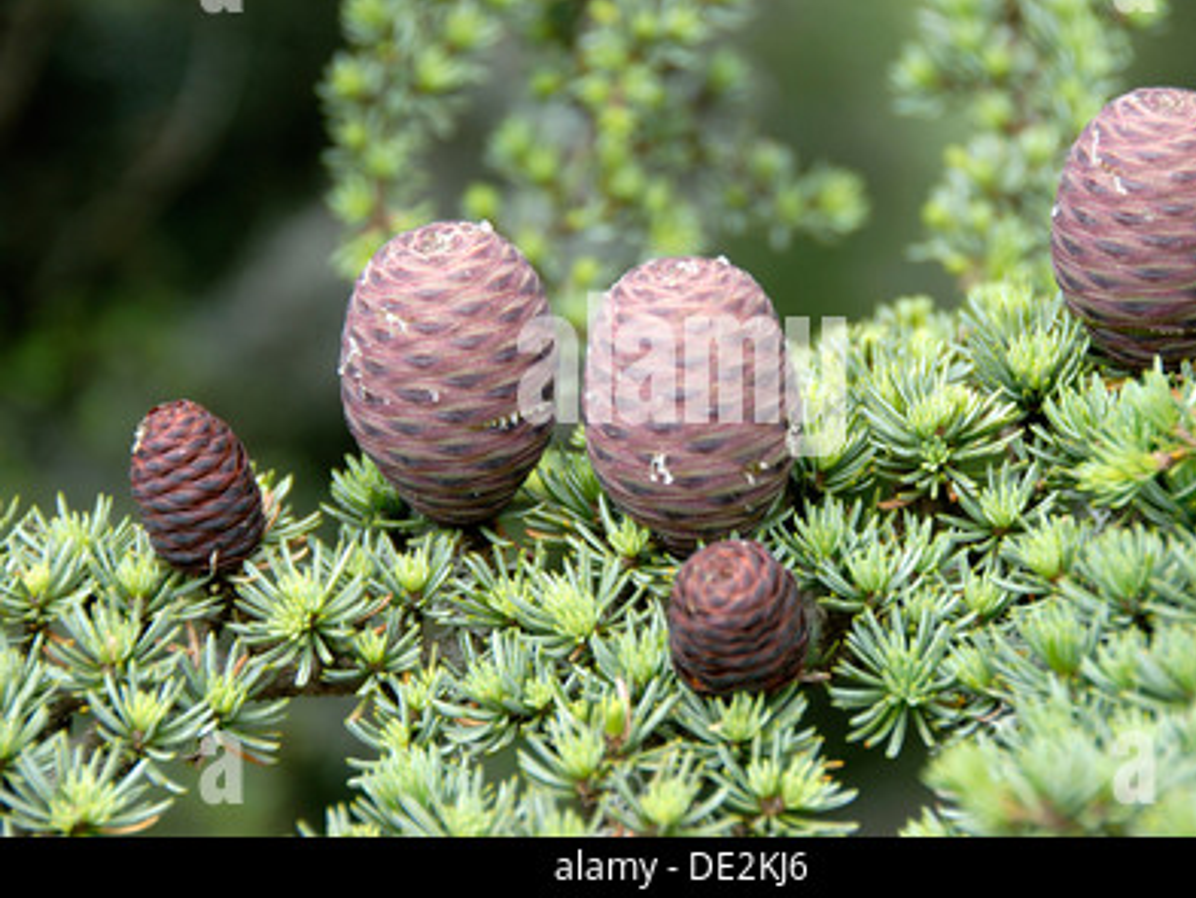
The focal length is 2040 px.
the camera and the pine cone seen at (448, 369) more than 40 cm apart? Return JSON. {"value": true}
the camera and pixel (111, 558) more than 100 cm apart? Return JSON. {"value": false}
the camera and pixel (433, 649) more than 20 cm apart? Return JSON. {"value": true}
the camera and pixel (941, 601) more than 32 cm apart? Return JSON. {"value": true}
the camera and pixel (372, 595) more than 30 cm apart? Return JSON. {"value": true}
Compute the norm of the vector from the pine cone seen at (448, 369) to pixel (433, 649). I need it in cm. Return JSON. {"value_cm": 7.7}
